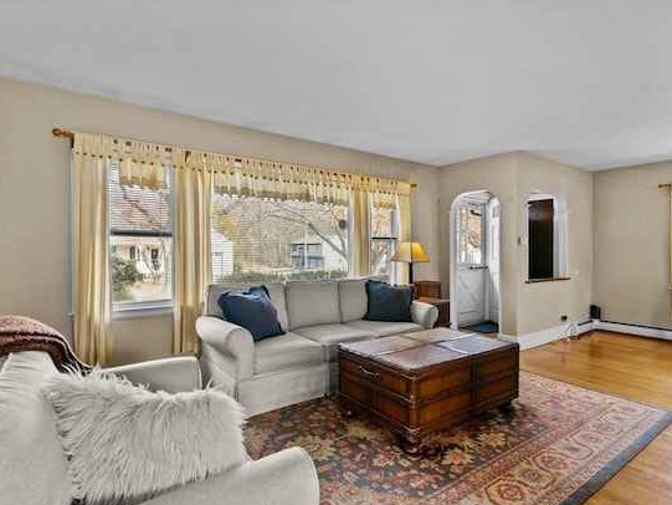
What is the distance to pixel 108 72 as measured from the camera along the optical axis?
2.89m

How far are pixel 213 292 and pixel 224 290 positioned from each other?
0.10m

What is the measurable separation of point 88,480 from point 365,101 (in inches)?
120

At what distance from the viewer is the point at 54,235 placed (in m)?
3.24

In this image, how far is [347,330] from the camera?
3.69 metres

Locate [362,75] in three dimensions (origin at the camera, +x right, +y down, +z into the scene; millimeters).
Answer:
(192, -1269, 2808)

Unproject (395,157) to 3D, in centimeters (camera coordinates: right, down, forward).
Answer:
(81, -128, 524)

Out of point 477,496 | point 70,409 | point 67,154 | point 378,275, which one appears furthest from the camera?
point 378,275

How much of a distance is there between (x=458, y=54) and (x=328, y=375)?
2623 mm

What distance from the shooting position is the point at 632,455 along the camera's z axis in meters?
2.34

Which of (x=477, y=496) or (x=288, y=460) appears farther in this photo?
(x=477, y=496)

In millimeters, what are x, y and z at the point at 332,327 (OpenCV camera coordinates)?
(-27, 722, 3803)

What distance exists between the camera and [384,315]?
4064 mm

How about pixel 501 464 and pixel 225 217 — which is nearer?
pixel 501 464

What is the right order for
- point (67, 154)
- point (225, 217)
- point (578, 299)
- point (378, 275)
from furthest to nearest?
1. point (578, 299)
2. point (378, 275)
3. point (225, 217)
4. point (67, 154)

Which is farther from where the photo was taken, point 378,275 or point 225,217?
point 378,275

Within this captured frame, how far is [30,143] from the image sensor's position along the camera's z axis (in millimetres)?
3150

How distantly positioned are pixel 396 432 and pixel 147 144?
3087 millimetres

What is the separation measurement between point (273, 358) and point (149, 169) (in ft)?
6.53

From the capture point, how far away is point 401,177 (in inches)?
212

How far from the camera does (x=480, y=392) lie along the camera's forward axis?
271 cm

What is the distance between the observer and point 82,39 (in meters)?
2.44

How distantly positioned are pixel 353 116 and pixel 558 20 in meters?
1.91
